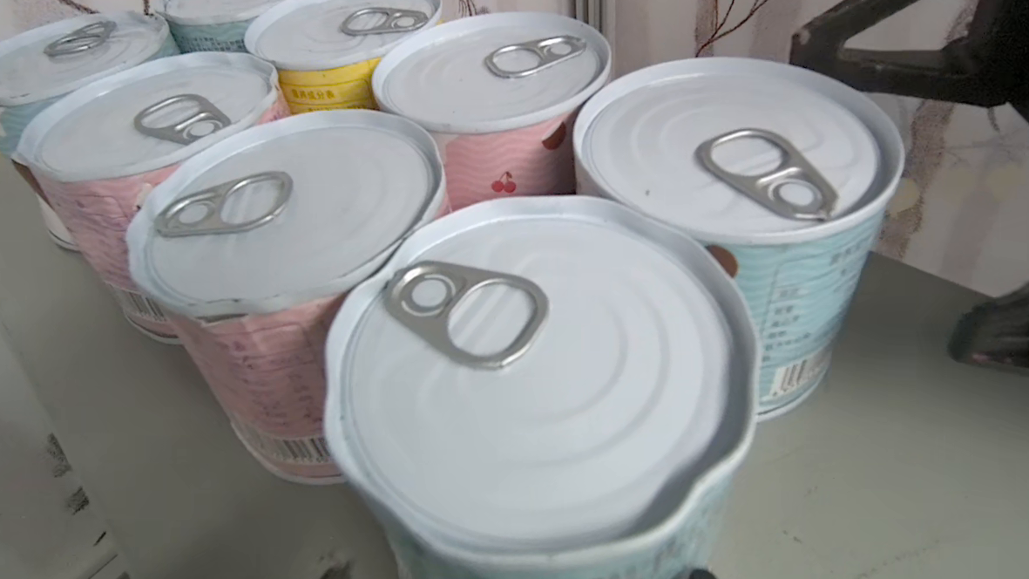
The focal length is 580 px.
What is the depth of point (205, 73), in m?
0.20
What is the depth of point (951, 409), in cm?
15.1
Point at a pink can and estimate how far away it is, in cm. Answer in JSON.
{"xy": [489, 80], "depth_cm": 17.7}
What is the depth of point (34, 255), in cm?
23.7
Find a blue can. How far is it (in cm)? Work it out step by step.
Position in the image: (744, 149)
Edges: (662, 64), (851, 300)
Size in pixels = sqrt((851 - 662)**2 + (300 - 64)**2) = 302 px
True size ~ 7.7 cm
Depth = focal length * true size / size in pixels = 580 * 7.7 / 302 = 14.8 cm
